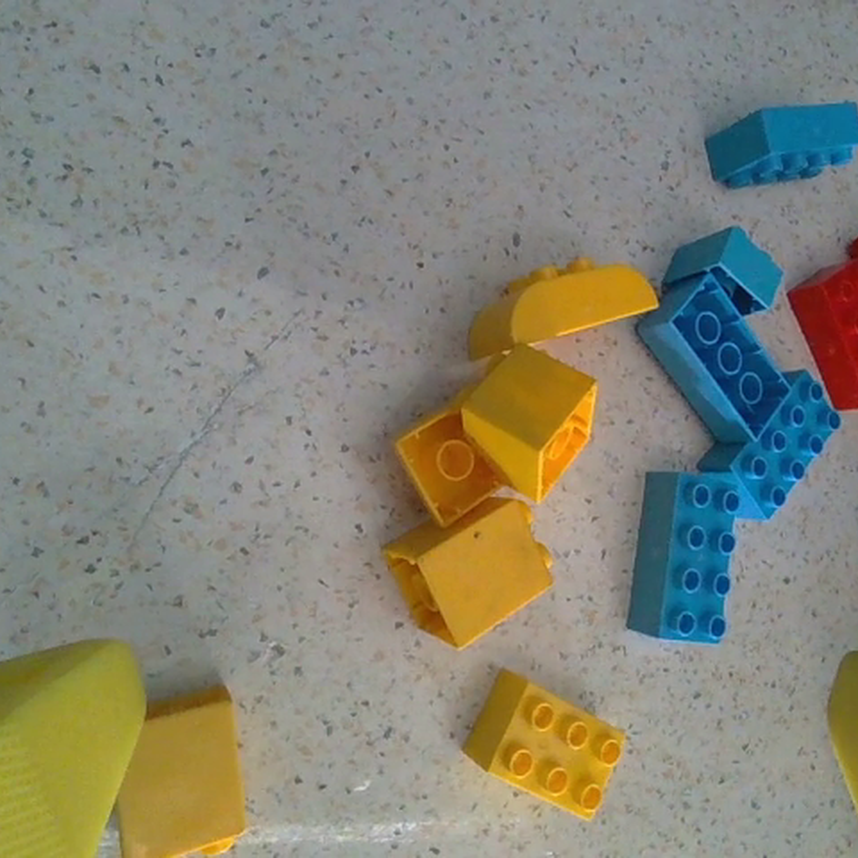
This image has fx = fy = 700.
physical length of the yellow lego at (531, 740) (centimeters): 5
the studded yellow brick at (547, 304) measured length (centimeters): 6
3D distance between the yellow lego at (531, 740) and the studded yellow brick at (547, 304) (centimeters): 14
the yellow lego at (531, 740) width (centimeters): 3
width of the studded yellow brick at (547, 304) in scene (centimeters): 2
